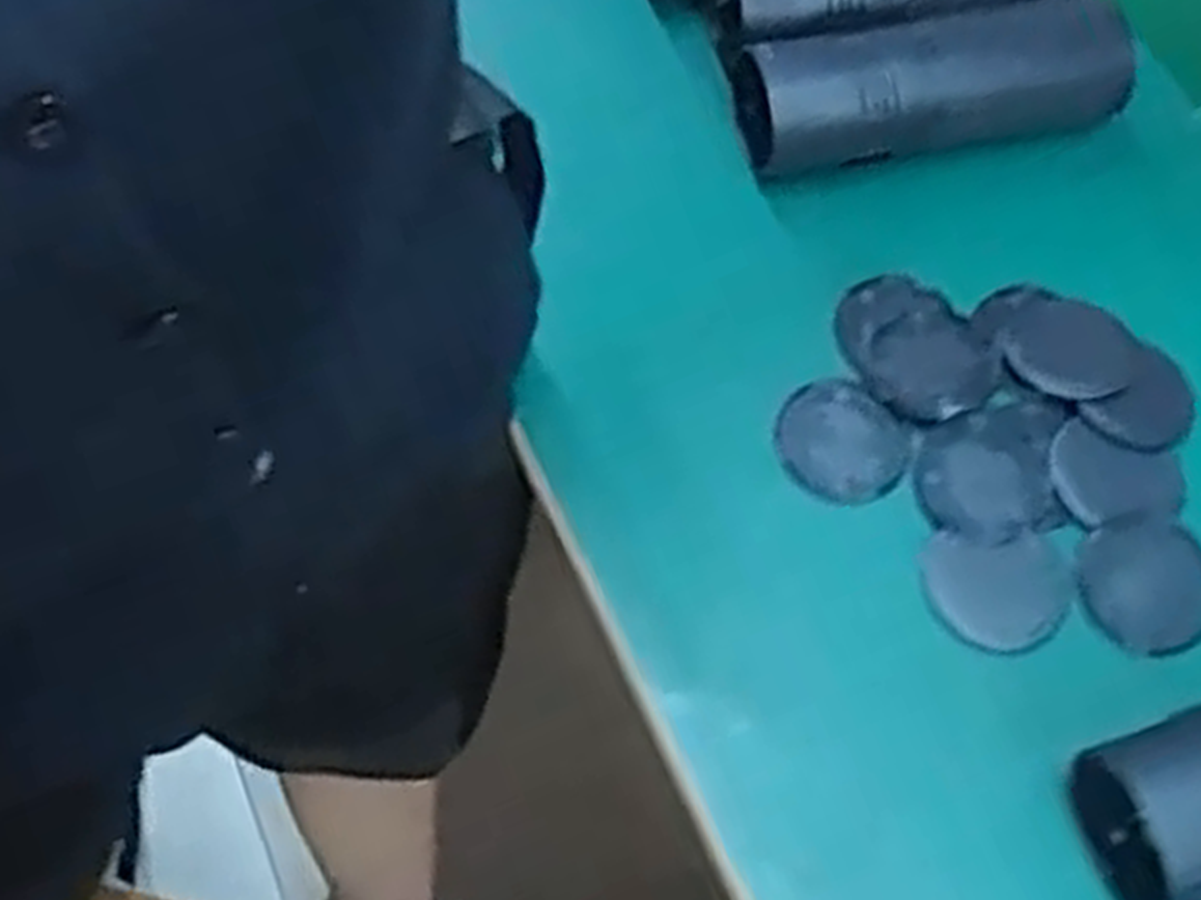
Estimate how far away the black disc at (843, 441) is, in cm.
57.8
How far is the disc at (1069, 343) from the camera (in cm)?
60.2
